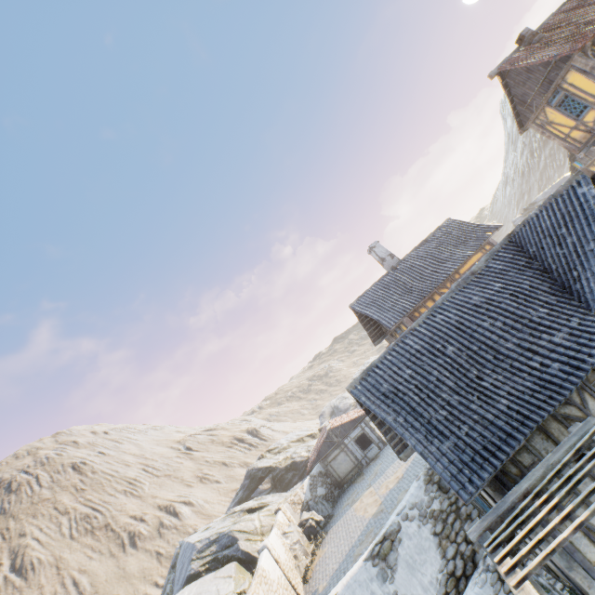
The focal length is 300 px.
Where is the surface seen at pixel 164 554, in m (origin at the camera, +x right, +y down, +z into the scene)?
(-18.19, 35.05, 40.56)

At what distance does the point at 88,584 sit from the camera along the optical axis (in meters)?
38.8

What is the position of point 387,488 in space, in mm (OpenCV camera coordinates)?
(5833, 12422, 19344)

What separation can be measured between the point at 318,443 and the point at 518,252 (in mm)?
28194

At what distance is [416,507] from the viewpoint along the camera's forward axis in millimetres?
8719

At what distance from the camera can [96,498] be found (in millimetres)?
53594

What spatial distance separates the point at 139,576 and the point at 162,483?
18.9 meters

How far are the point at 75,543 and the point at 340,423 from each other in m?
48.8

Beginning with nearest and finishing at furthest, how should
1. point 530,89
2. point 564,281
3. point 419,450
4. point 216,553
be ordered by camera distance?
point 419,450
point 564,281
point 530,89
point 216,553

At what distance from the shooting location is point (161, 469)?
61.0 meters

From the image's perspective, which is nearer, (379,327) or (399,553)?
(399,553)

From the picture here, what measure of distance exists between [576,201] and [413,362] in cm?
586

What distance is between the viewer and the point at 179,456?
217ft

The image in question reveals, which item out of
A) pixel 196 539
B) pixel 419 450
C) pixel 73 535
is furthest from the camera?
pixel 73 535

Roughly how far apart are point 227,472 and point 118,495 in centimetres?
1925

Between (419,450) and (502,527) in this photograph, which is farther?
(419,450)

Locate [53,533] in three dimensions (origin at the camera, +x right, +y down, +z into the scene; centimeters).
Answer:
(-3909, 3775, 4766)

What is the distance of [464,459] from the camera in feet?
20.6

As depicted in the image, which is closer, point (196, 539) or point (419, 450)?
point (419, 450)

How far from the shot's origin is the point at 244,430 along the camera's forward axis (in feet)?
238

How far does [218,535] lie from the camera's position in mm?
21875

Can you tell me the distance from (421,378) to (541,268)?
5.05 meters

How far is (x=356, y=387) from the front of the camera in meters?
8.94
